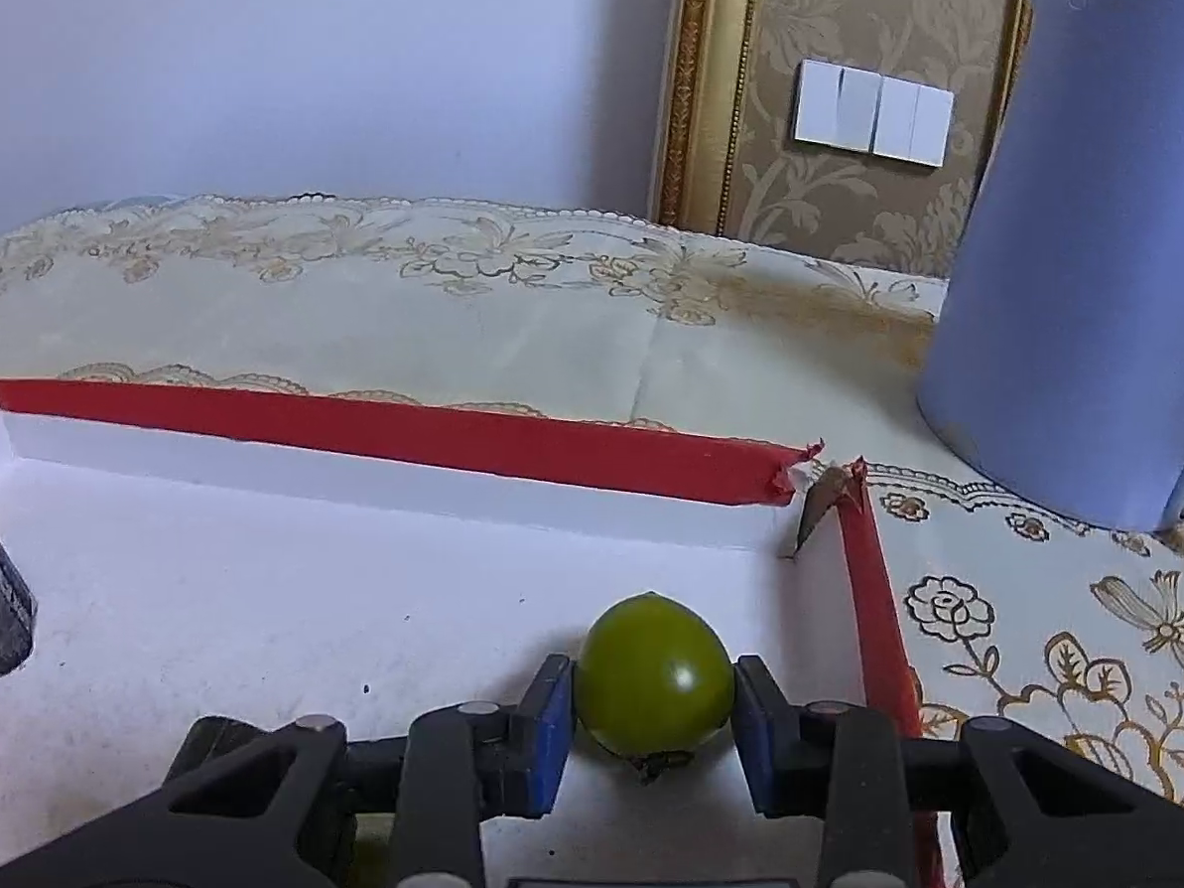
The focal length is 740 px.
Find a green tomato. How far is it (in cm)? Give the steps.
Pixel: (652, 683)
Edges: (599, 617), (701, 742)
Size in the image = sqrt((701 - 599)**2 + (742 - 617)**2) = 161 px
Physical size ~ 2.9 cm
Depth = focal length * physical size / size in the image = 740 * 2.9 / 161 = 13.3 cm
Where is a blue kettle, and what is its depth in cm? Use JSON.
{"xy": [1094, 373], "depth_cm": 23.4}
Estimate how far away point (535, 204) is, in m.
0.793
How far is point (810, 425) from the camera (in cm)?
29.2
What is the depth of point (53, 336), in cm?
30.4
